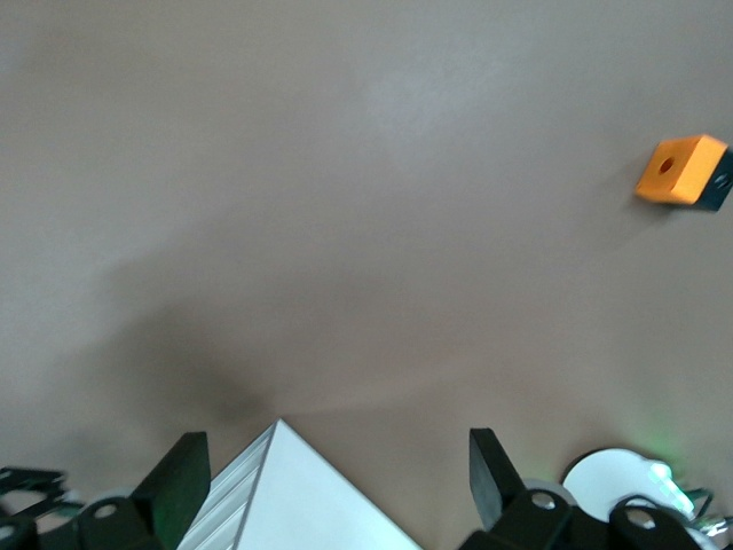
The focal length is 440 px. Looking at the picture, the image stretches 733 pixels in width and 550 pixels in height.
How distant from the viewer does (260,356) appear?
625mm

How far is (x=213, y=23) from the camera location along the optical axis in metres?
0.54

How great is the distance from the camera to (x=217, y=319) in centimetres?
61.2

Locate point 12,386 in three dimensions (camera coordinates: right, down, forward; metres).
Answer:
(-0.509, 0.157, 0.625)

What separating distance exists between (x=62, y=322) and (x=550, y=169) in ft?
2.28

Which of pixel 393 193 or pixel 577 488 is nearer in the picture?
pixel 393 193

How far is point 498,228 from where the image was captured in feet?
1.95

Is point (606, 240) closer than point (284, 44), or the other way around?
point (284, 44)

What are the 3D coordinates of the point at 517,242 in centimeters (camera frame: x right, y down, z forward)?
(20.0, -4.7, 60.0)

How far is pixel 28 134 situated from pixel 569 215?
712mm

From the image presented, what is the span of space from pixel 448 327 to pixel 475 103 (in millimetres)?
298

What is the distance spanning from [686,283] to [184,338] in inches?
27.85

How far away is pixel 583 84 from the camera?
561 mm

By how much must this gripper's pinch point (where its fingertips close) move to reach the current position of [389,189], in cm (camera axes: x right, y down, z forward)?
(3.8, -17.4, 41.9)

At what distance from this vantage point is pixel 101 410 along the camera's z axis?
636 mm

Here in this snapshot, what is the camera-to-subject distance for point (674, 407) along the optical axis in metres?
0.66

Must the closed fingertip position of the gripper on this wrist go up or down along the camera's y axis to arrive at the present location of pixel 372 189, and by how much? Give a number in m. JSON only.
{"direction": "up", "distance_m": 0.174}

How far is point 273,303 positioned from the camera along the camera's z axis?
0.61 m

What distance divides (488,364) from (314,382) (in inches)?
9.87

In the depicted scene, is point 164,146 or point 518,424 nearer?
point 164,146

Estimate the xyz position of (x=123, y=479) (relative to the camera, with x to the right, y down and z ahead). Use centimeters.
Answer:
(-36.9, 30.4, 65.8)

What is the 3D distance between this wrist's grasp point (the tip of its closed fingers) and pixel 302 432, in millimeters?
521

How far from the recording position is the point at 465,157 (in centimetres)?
57.6

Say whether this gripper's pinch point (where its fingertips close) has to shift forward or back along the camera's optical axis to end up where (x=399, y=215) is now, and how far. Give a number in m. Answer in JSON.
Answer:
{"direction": "forward", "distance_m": 0.426}

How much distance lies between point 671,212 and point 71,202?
2.631 ft
